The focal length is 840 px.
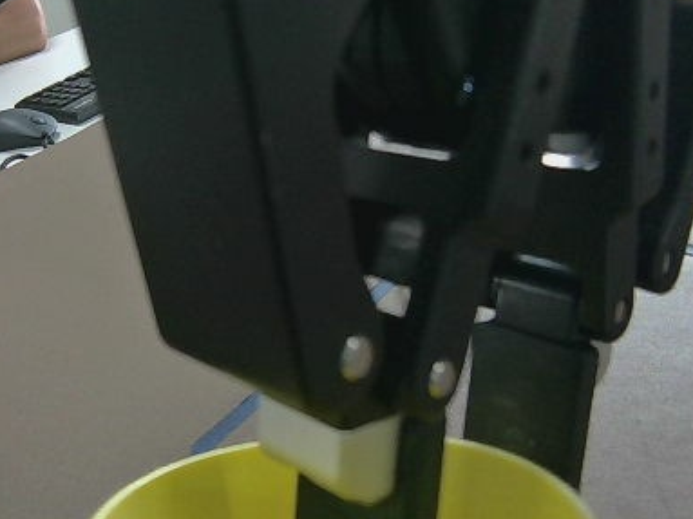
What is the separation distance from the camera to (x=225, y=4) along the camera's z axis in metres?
0.076

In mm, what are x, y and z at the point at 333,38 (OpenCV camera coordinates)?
(-1, -22, 85)

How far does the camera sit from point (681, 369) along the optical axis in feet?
1.309

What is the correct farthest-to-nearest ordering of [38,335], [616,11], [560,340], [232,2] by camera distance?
1. [38,335]
2. [560,340]
3. [616,11]
4. [232,2]

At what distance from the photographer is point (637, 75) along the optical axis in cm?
12.3

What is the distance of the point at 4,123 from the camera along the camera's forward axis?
100.2cm

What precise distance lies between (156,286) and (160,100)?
0.025 metres

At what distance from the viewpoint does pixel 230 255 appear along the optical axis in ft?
0.297

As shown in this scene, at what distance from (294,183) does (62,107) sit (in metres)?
1.044

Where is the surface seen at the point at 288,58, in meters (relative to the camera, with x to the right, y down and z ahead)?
(-0.006, -0.020, 0.081)

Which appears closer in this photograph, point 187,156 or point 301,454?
point 187,156

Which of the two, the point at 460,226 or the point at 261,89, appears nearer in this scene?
the point at 261,89

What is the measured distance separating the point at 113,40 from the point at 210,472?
0.088 metres

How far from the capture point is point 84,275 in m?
0.545

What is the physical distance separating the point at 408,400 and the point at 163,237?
3.5 centimetres

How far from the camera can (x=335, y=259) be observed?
0.303 ft

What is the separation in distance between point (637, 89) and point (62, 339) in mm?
424

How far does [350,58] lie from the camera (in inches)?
3.97

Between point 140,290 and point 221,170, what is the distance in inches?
17.74

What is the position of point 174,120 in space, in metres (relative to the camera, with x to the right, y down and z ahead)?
(-0.018, -0.015, 0.087)

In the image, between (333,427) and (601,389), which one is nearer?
(333,427)

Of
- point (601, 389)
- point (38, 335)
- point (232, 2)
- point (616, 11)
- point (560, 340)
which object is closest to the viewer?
point (232, 2)

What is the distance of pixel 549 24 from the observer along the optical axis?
3.94 inches
